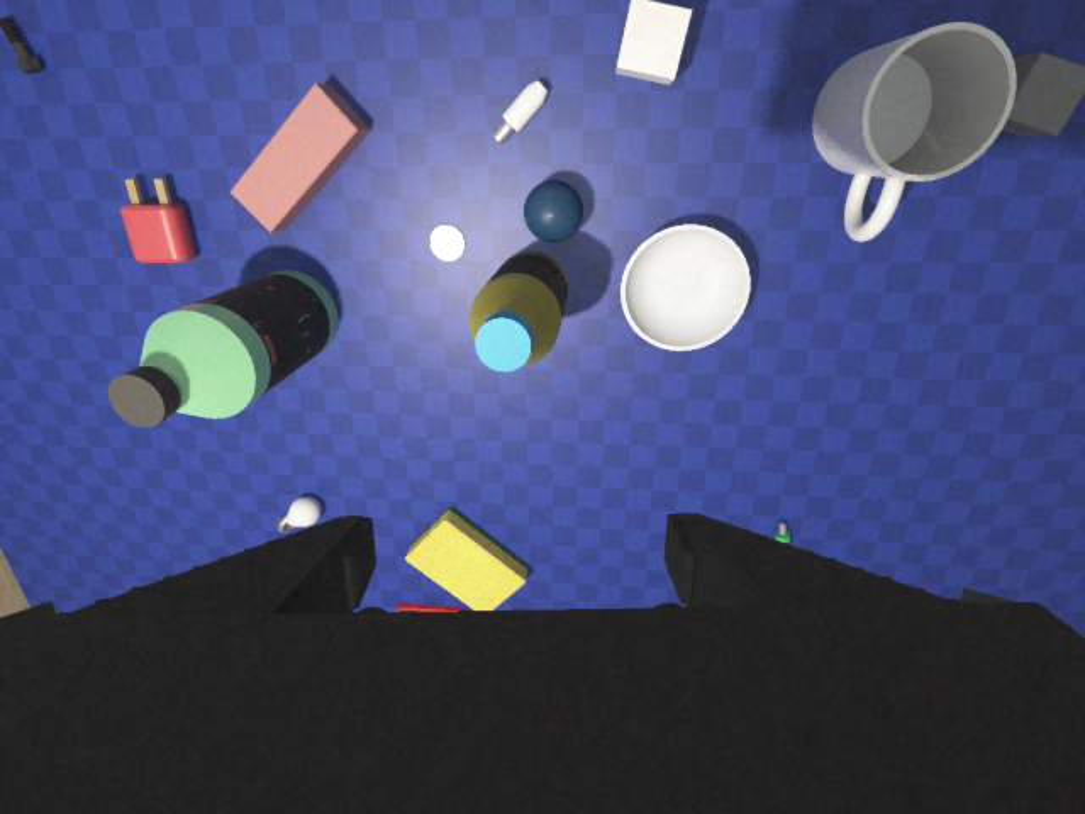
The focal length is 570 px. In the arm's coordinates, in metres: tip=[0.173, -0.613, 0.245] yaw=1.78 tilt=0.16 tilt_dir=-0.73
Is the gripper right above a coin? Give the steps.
Coin: at (446, 243)
Going straight down, the gripper lands at: (579, 258)
Gap right in the image ≈ -0.096 m
Gap up in the image ≈ 0.009 m
Image right, in the arm's axes = (cos(yaw), sin(yaw)) = (cos(1.78), sin(1.78)) = (-0.208, 0.978)
Image up, in the arm's axes = (-sin(yaw), cos(yaw)) = (-0.978, -0.208)
Move = gap right × image right + gap up × image up = -0.096 × (-0.208, 0.978) + 0.009 × (-0.978, -0.208) = (0.011, -0.096) m
Target = tip + move = (0.173, -0.613) + (0.011, -0.096) = (0.184, -0.709) m
Length of the move = √(0.011² + (-0.096)²) = 0.097 m
Lined up (within 0.02 m)? 0.097 ≥ 0.02, so no
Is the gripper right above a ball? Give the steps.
Ball: at (553, 211)
Going straight down, the gripper lands at: (579, 258)
Gap right in the image ≈ -0.017 m
Gap up in the image ≈ 0.036 m
Image right, in the arm's axes = (cos(yaw), sin(yaw)) = (cos(1.78), sin(1.78)) = (-0.208, 0.978)
Image up, in the arm's axes = (-sin(yaw), cos(yaw)) = (-0.978, -0.208)
Move = gap right × image right + gap up × image up = -0.017 × (-0.208, 0.978) + 0.036 × (-0.978, -0.208) = (-0.032, -0.024) m
Target = tip + move = (0.173, -0.613) + (-0.032, -0.024) = (0.141, -0.637) m
Length of the move = √((-0.032)² + (-0.024)²) = 0.040 m
Lined up (within 0.02 m)? 0.040 ≥ 0.02, so no
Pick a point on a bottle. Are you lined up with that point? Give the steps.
Bottle: at (519, 311)
Going straight down, the gripper lands at: (579, 258)
Gap right in the image ≈ -0.028 m
Gap up in the image ≈ -0.008 m
Image right, in the arm's axes = (cos(yaw), sin(yaw)) = (cos(1.78), sin(1.78)) = (-0.208, 0.978)
Image up, in the arm's axes = (-sin(yaw), cos(yaw)) = (-0.978, -0.208)
Move = gap right × image right + gap up × image up = -0.028 × (-0.208, 0.978) + (-0.008) × (-0.978, -0.208) = (0.014, -0.026) m
Target = tip + move = (0.173, -0.613) + (0.014, -0.026) = (0.187, -0.639) m
Length of the move = √(0.014² + (-0.026)²) = 0.030 m
Lined up (within 0.02 m)? 0.030 ≥ 0.02, so no
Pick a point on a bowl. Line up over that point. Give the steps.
Bowl: at (685, 287)
Going straight down, the gripper lands at: (579, 258)
Gap right in the image ≈ 0.077 m
Gap up in the image ≈ -0.017 m
Image right, in the arm's axes = (cos(yaw), sin(yaw)) = (cos(1.78), sin(1.78)) = (-0.208, 0.978)
Image up, in the arm's axes = (-sin(yaw), cos(yaw)) = (-0.978, -0.208)
Move = gap right × image right + gap up × image up = 0.077 × (-0.208, 0.978) + (-0.017) × (-0.978, -0.208) = (0.001, 0.079) m
Target = tip + move = (0.173, -0.613) + (0.001, 0.079) = (0.174, -0.534) m
Length of the move = √(0.001² + 0.079²) = 0.079 m
Lined up to begin with (within 0.02 m)? 0.079 ≥ 0.02, so no
